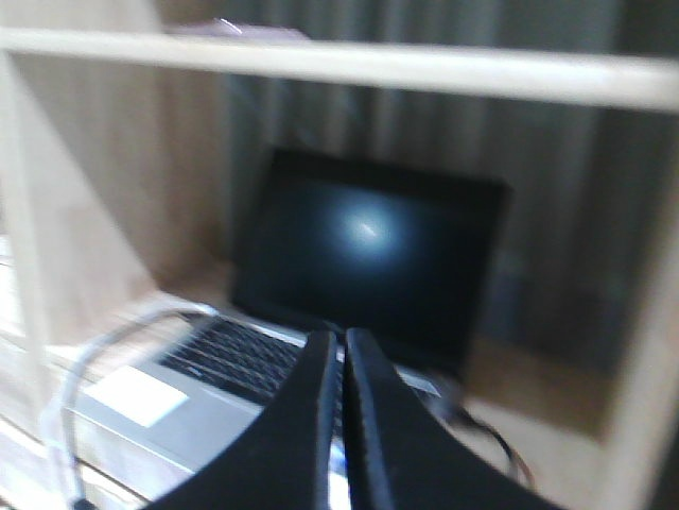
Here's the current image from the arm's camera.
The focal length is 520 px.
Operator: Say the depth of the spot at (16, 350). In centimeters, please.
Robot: 61.4cm
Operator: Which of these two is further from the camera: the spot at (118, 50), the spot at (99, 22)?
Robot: the spot at (99, 22)
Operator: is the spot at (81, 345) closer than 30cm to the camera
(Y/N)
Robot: N
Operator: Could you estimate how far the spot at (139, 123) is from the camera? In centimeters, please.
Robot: 60.8cm
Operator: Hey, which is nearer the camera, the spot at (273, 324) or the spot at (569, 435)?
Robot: the spot at (569, 435)
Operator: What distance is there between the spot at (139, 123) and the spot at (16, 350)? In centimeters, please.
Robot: 29.9cm
